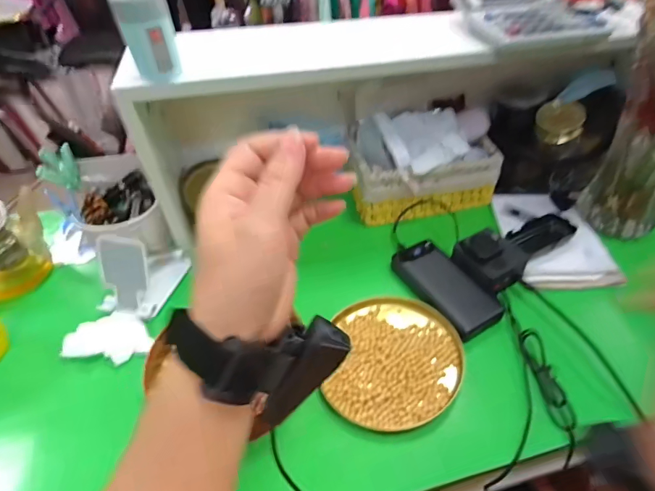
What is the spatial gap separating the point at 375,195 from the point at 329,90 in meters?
0.183

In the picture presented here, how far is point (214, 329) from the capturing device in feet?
0.706

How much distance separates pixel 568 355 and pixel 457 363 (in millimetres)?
134

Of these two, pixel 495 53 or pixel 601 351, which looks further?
pixel 495 53

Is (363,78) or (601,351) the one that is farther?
(363,78)

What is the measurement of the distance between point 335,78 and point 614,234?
488 millimetres

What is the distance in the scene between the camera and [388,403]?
0.434m

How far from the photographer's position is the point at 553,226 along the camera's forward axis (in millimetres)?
579

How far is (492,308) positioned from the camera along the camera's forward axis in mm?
489

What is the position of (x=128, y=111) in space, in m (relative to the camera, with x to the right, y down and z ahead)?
(-0.216, -0.148, 0.475)

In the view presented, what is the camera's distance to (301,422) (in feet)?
1.418

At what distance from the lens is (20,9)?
1.904 meters

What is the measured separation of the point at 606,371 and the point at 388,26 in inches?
22.13

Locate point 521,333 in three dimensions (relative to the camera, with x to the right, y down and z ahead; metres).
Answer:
(0.236, 0.107, 0.475)

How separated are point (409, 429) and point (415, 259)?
0.755 ft

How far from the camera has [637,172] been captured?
1.716 ft

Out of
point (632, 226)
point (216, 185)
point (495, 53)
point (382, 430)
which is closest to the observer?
point (216, 185)

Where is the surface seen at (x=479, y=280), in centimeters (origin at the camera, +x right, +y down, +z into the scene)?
(19.7, 4.6, 51.0)

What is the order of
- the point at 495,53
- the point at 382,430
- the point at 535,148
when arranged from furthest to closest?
the point at 535,148, the point at 495,53, the point at 382,430

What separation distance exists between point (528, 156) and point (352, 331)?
1.424ft

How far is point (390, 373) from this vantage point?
455 millimetres

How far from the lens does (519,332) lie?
0.479 meters
